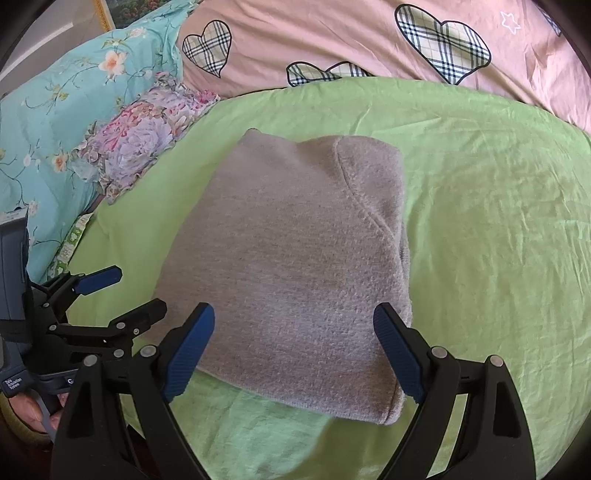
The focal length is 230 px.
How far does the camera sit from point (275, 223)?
188 mm

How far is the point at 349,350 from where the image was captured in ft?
0.452

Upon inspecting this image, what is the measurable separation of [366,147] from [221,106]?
50.5cm

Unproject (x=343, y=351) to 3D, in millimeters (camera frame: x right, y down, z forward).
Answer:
(33, 70, 138)

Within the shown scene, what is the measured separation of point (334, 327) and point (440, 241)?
0.453 ft

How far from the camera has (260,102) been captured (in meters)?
0.472

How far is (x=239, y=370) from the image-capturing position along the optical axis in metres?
0.142

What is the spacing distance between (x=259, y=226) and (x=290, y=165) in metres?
0.091

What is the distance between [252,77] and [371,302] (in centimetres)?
60.7

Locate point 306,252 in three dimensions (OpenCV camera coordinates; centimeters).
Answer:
(0.9, 0.5, 16.9)

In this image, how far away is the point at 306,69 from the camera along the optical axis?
1.391 ft

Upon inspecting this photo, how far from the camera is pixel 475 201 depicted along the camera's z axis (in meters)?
0.203

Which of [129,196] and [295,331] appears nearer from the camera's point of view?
[295,331]

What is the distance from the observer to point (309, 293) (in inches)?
6.17

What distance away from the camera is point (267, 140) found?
0.302 m

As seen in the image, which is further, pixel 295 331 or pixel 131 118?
pixel 131 118

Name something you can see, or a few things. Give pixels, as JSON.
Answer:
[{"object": "turquoise flowered quilt", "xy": [55, 111]}]

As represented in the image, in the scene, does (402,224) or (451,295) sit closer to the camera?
(451,295)
